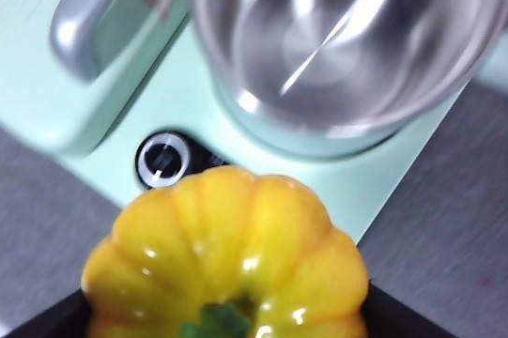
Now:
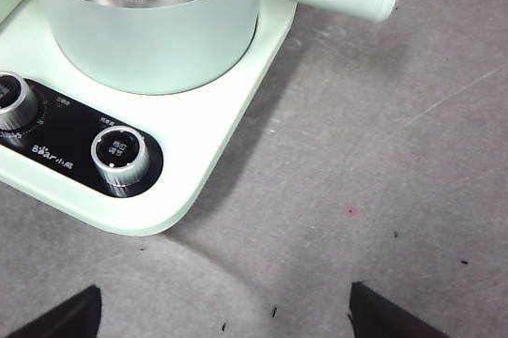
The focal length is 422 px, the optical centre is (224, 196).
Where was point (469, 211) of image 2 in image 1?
out of view
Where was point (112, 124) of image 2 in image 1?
hidden
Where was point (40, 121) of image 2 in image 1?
hidden
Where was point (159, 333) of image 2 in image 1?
out of view
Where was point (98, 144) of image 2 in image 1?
hidden
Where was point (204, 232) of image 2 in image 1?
hidden
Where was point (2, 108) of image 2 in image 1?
[166, 177]
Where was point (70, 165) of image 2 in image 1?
hidden
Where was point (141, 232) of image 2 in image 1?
hidden
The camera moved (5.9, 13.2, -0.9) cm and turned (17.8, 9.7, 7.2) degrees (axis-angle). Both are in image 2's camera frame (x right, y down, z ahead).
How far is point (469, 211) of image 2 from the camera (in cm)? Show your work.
In image 1: out of view, so can't triangulate
Depth by eye: about 33.4 cm
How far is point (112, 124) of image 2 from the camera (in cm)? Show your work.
In image 1: hidden, so can't triangulate
Depth by eye: about 28.4 cm
